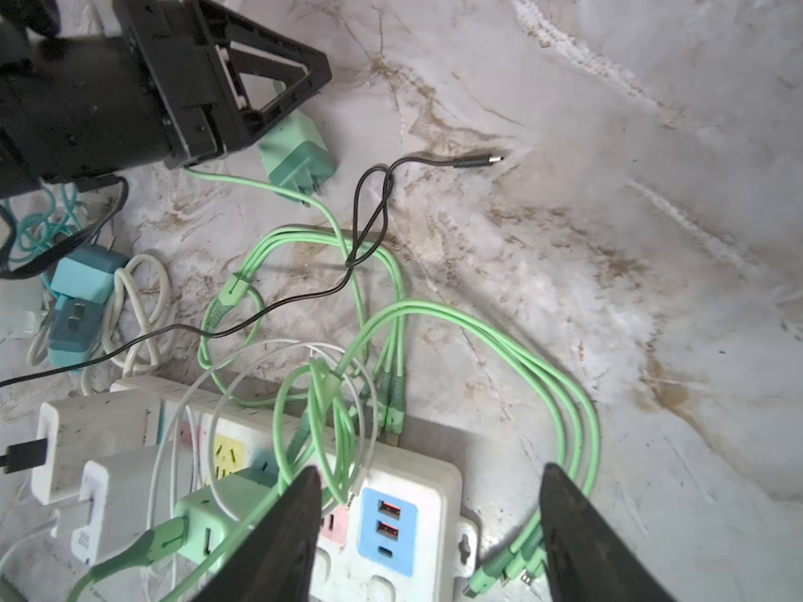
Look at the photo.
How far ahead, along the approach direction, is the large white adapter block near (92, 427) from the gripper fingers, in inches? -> 4.0in
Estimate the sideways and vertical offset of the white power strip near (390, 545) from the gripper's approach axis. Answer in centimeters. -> left by 2.2cm, then down by 11.1cm
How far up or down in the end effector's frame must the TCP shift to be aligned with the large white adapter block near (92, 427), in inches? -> down by 3.7in
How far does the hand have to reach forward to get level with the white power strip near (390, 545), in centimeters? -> 4.7cm
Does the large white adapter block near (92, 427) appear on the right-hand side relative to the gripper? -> no
